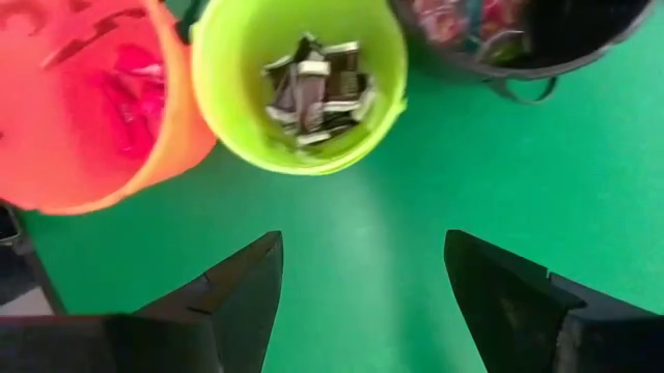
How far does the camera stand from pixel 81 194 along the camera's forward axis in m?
0.25

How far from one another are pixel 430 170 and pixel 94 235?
382 mm

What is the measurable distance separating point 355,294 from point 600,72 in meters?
0.33

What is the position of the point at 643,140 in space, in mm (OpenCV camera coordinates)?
(303, -47, 330)

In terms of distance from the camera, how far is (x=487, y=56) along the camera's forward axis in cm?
30.7

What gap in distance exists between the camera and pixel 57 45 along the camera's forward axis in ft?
0.95

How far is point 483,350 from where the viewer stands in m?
0.09

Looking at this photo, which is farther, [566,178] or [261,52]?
[566,178]

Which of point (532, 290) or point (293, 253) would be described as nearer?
point (532, 290)

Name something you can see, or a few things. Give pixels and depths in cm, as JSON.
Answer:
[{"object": "green bucket", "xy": [302, 77], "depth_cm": 31.2}]

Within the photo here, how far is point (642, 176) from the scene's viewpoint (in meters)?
0.34

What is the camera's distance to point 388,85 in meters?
0.25

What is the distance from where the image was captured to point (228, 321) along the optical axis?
6.5 centimetres

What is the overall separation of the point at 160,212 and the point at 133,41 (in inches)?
6.99

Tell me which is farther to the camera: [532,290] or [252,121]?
[252,121]

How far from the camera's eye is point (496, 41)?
30.1 centimetres

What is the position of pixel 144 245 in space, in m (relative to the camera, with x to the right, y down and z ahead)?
(-0.218, 0.065, 0.380)

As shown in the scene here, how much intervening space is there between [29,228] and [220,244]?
22.8 cm
